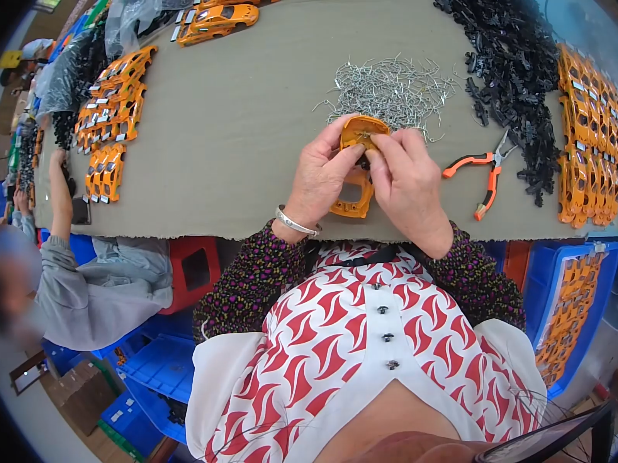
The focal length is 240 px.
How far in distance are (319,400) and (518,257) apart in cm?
62.8

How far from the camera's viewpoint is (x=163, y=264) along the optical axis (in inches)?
27.05

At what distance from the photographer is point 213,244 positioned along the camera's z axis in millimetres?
965

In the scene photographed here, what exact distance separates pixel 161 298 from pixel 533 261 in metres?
0.985

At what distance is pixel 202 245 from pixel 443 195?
0.900m

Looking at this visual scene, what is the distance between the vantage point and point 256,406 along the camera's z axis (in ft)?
0.513

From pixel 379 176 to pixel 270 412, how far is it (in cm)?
25.0

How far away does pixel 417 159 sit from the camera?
21.3 cm

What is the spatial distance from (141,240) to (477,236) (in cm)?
85.8

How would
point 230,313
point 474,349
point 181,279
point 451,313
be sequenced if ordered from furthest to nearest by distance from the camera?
1. point 181,279
2. point 230,313
3. point 451,313
4. point 474,349

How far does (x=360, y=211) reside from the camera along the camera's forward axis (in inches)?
12.19

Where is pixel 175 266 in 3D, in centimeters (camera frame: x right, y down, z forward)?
(-48.5, 12.6, 76.1)

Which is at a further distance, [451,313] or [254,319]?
[254,319]

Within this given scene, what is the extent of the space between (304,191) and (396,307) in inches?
6.26

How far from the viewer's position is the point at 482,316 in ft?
0.794

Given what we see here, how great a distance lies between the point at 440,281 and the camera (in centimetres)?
27.2

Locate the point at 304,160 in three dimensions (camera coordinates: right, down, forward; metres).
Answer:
(-0.005, -0.077, 0.251)

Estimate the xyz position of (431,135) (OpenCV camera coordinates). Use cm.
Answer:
(17.7, -14.1, 29.5)

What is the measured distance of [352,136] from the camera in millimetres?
265

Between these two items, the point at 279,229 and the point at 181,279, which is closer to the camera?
the point at 279,229

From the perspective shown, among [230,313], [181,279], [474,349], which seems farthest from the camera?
[181,279]

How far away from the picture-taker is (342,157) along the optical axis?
25.1cm
